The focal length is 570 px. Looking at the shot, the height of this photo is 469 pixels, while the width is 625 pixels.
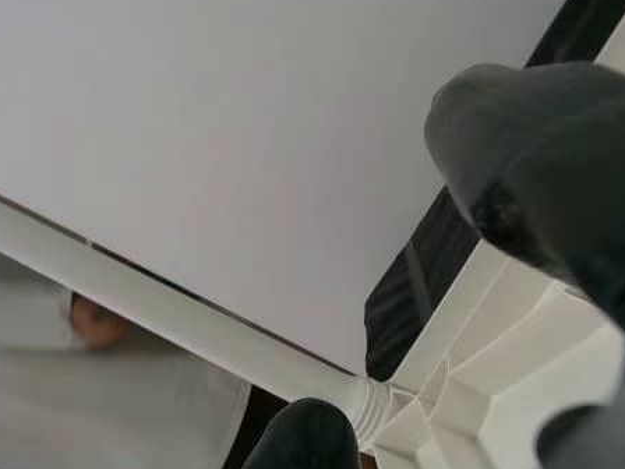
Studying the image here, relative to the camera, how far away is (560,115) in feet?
0.22

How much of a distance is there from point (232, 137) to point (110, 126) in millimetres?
155

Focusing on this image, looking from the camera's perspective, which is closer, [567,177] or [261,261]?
[567,177]

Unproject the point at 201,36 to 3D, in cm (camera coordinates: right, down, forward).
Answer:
(-13.2, -23.6, 69.5)

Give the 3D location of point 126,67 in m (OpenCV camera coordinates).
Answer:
(-0.227, -0.204, 0.715)

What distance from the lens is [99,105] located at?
2.424ft

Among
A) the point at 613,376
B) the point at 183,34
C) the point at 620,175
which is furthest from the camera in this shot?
the point at 183,34

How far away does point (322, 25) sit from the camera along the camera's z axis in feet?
2.25

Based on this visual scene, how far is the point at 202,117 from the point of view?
0.75 meters

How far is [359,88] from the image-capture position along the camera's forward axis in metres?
0.72

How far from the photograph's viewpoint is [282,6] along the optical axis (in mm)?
675

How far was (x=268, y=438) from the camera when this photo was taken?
10.4 cm

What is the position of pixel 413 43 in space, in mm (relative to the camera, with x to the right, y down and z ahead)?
(120, -226, 675)

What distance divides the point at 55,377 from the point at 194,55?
60.5 centimetres

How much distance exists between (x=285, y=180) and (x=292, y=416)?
684mm

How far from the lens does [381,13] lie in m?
0.67

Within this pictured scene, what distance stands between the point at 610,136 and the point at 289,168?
726 mm

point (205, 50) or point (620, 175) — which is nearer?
point (620, 175)

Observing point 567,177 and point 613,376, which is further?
point 613,376

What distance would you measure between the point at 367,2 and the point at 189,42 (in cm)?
21.8

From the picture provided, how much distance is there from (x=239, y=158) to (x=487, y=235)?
71.7 cm

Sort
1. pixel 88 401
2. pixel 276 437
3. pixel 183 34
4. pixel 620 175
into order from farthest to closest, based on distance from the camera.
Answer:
1. pixel 88 401
2. pixel 183 34
3. pixel 276 437
4. pixel 620 175

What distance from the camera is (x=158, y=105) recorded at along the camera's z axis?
736mm
